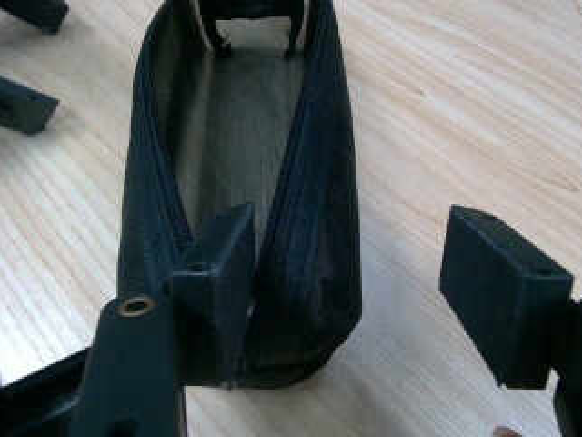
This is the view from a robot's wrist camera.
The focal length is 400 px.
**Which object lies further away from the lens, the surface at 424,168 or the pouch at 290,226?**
The surface at 424,168

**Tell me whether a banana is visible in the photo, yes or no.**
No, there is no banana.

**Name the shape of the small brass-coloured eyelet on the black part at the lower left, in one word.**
Round

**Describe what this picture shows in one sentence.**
An open black zippered fabric pouch sits on a light wood-grain table, with the black jaws of a gripper in the foreground.

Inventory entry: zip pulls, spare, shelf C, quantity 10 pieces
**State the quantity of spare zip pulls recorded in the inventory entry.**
The entry records 10 pieces.

